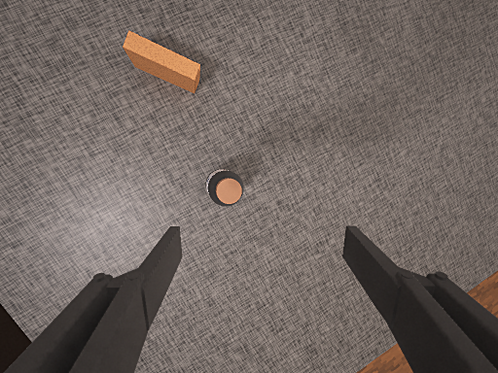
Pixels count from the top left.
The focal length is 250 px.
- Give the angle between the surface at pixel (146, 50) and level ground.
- roughly 1°
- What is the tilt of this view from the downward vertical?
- roughly 14°
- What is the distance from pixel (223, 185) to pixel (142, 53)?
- roughly 7.0 inches
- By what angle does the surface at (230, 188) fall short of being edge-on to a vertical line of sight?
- roughly 90°
